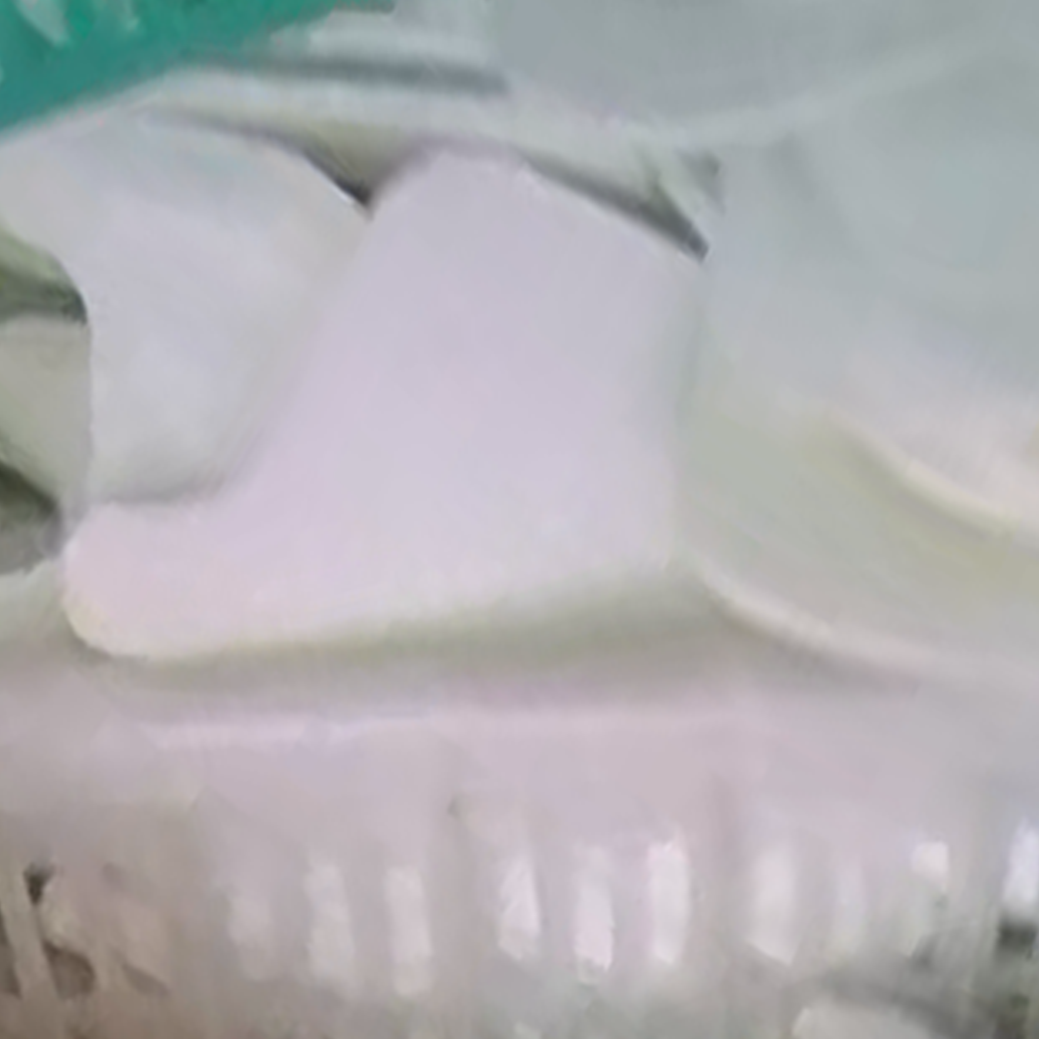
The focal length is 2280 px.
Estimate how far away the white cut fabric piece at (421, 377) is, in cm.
58.1
